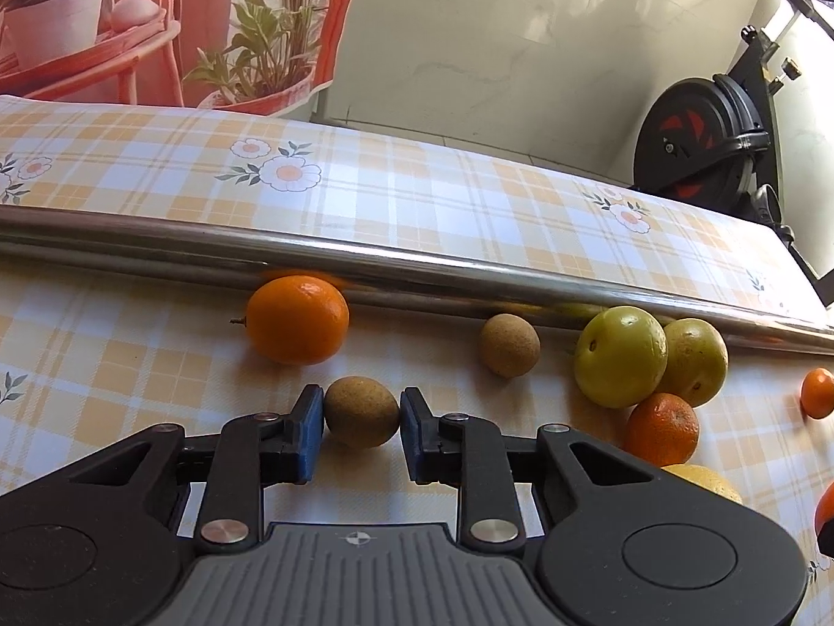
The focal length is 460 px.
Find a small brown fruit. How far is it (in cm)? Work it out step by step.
Pixel: (361, 418)
Endpoints: (361, 376), (361, 449)
Size in pixels = 449 − 376 = 73 px
True size ≈ 2.4 cm
Distance from the camera = focal length × true size / size in pixels = 460 × 2.4 / 73 = 15.1 cm
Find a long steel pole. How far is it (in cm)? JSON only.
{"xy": [343, 257], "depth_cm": 19.6}
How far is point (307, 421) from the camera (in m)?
0.11
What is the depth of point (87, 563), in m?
0.05
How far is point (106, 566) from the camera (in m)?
0.05
